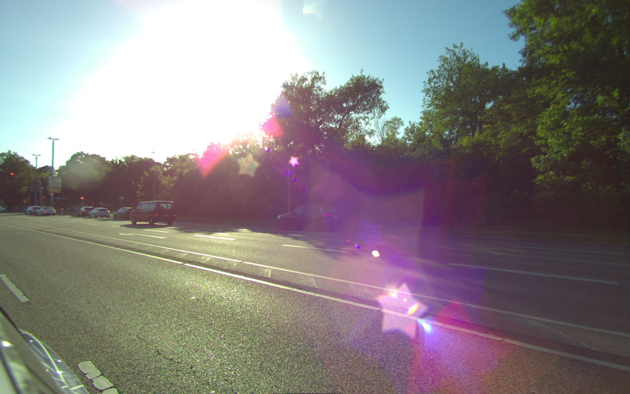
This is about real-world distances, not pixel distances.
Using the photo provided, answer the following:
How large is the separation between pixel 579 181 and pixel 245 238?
1864 centimetres

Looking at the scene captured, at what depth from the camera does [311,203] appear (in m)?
31.7

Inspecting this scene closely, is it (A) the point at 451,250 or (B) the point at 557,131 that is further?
(B) the point at 557,131

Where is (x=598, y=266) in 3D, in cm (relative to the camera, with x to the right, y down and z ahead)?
(692, 165, 784)

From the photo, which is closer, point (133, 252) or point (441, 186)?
point (133, 252)

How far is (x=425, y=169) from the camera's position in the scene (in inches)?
1031

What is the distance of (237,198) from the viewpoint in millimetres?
40367

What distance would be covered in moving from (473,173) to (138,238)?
25.4m

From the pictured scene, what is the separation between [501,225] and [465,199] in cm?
277

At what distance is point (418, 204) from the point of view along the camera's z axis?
991 inches

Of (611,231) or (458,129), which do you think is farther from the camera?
(458,129)

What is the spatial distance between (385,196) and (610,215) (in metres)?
13.7

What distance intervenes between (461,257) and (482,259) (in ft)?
2.71

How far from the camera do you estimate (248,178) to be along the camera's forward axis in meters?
39.7

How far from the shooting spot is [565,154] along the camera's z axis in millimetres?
20213

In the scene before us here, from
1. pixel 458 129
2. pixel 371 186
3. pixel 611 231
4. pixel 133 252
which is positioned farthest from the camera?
pixel 458 129

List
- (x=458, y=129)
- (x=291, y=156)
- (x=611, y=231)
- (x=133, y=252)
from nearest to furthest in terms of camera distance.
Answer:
1. (x=133, y=252)
2. (x=611, y=231)
3. (x=291, y=156)
4. (x=458, y=129)

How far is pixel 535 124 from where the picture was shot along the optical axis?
81.2ft

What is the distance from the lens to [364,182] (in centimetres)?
2935

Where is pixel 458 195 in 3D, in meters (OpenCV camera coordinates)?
(10.65, -0.02, 23.42)

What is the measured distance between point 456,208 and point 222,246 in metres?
17.6

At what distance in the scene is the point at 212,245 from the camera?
12230 mm

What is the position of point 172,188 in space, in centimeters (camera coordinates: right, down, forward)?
(-2524, -129, 5985)
